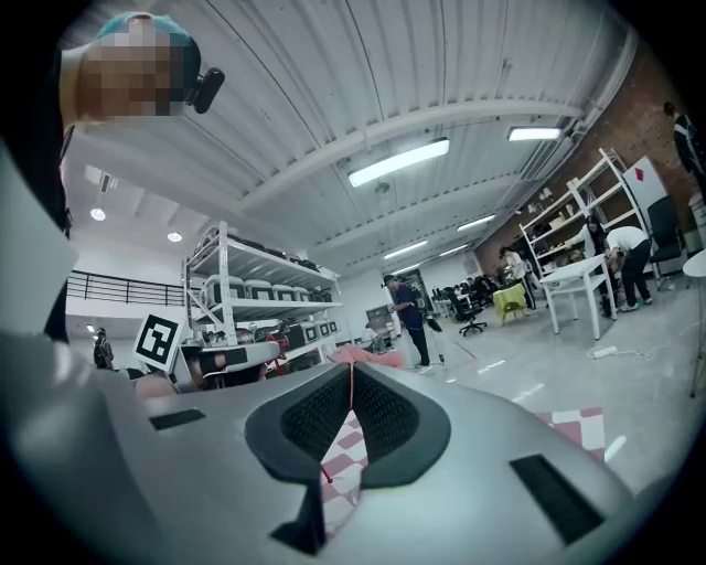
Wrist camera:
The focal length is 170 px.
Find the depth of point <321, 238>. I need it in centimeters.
The depth is 357.0 centimeters.
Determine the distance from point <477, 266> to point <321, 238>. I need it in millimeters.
4634 millimeters or so.
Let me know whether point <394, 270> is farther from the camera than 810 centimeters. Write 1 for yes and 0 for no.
0
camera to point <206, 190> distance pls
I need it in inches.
Close to 54.5 inches.
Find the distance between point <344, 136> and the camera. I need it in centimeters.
Around 143.7 centimeters.
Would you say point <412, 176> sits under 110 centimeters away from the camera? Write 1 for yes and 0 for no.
0
